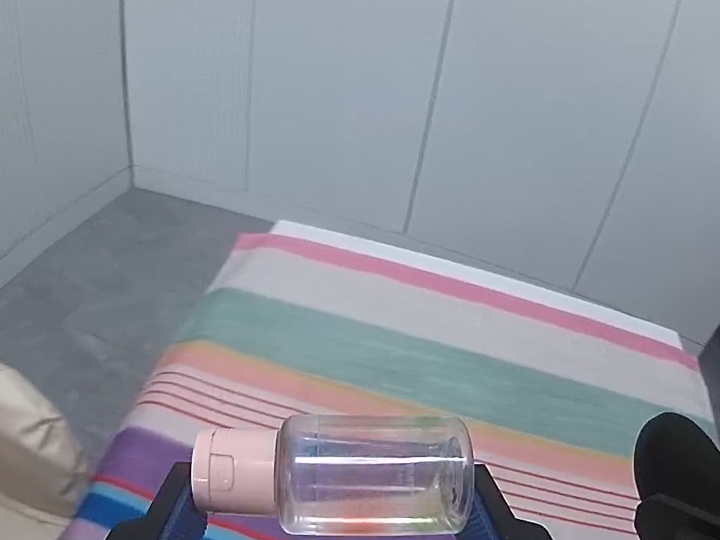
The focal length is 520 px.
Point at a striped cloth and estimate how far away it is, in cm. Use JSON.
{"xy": [308, 319], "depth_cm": 51.7}
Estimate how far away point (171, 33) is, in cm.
118.9
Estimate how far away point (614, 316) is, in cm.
58.1
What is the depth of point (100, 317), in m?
1.147
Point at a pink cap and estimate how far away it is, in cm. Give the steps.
Pixel: (233, 460)
Endpoints: (191, 471), (274, 472)
Apparent span = √((274 - 191)² + (472 - 471)²) = 83 px
True span ≈ 1.8 cm
Distance from the camera = focal length · true span / apparent span = 520 · 1.8 / 83 = 11.3 cm
